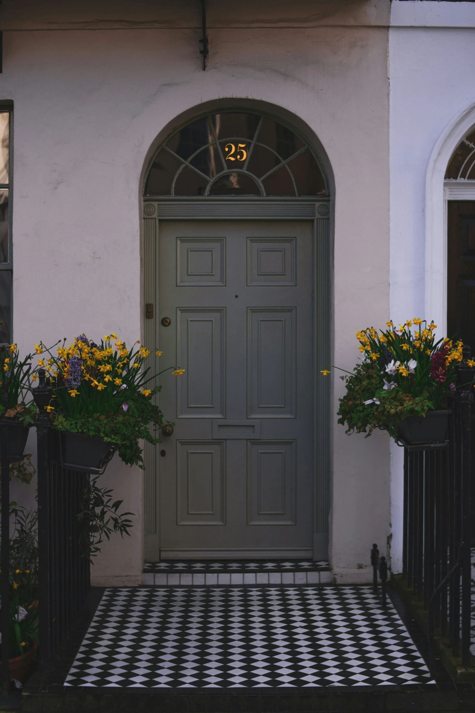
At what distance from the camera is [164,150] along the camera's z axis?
191 inches

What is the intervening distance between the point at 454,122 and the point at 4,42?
3227 mm

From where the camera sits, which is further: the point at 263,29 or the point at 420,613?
the point at 263,29

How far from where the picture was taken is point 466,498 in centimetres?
336

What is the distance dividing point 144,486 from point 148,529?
335mm

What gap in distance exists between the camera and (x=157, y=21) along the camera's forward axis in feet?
15.2

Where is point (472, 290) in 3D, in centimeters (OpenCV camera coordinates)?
(174, -49, 489)

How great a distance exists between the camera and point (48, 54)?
465cm

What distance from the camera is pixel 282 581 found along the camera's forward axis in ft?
15.4

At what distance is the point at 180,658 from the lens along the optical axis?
11.9 ft

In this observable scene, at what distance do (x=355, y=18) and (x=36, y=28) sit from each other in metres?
2.25

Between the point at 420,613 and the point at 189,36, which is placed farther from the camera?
the point at 189,36

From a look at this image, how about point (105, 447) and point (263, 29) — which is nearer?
point (105, 447)

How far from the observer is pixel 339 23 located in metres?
4.65

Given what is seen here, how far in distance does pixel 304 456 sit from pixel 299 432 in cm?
19

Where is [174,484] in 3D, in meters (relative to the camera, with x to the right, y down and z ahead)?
(-0.47, 0.97, 4.98)

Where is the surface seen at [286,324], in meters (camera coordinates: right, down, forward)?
(0.37, -0.24, 4.96)

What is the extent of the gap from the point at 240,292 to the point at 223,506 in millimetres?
1622

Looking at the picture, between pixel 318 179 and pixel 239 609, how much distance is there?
306 cm

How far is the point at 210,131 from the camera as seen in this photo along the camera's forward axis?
487 centimetres

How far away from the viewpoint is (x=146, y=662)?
11.7 ft
